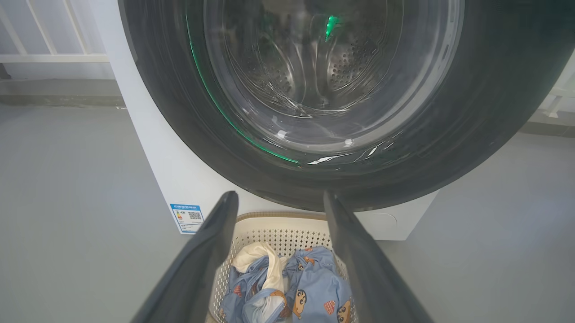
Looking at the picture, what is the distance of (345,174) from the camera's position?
38.4 cm

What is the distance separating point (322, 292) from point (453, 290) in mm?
321

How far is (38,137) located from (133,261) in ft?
2.636

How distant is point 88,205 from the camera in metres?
0.625

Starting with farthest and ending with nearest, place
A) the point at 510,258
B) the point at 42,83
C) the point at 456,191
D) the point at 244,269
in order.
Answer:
the point at 42,83 > the point at 456,191 > the point at 510,258 > the point at 244,269

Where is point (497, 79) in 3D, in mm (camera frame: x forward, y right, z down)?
(249, 249, -90)

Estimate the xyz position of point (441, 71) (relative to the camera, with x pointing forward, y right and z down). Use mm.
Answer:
(284, 204, -111)

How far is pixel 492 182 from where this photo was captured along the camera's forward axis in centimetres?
79.0

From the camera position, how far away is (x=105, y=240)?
1.780 ft

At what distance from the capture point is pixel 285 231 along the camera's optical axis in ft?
1.632

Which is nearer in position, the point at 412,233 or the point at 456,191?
the point at 412,233

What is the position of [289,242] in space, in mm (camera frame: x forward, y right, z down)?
(509, 12, 195)

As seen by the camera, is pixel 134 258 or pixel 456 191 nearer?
pixel 134 258

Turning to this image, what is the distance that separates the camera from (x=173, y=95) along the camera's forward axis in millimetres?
313

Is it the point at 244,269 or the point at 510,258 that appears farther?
the point at 510,258

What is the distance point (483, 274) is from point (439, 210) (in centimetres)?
19.9

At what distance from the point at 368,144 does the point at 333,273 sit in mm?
248

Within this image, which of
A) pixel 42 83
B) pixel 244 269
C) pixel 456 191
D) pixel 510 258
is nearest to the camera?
pixel 244 269

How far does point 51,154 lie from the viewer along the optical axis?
2.580 ft

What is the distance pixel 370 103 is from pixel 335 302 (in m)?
0.342

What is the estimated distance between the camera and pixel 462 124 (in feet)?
0.966

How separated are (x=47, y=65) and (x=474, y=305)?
1.854 metres

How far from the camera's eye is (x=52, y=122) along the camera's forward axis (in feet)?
3.153
